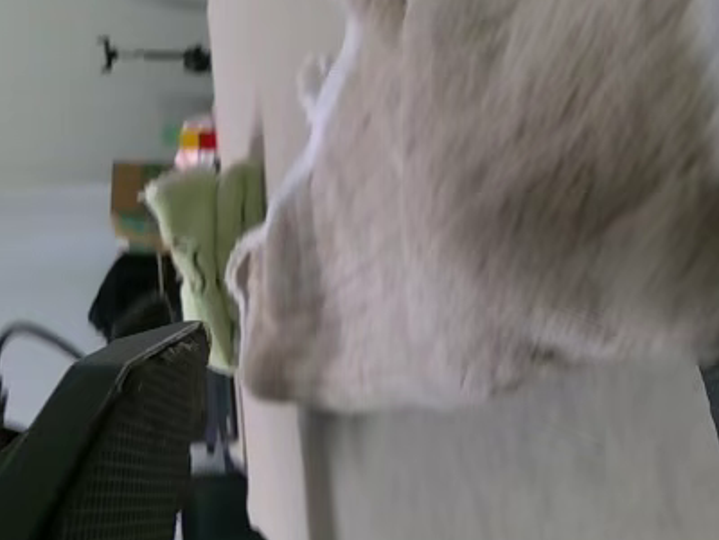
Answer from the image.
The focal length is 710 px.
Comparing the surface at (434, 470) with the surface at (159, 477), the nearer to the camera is the surface at (159, 477).
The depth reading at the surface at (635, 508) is 0.106 meters.
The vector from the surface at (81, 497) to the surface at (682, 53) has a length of 0.065 meters.
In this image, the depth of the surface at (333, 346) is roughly 0.223 meters.
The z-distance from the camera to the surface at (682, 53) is 0.061 meters.
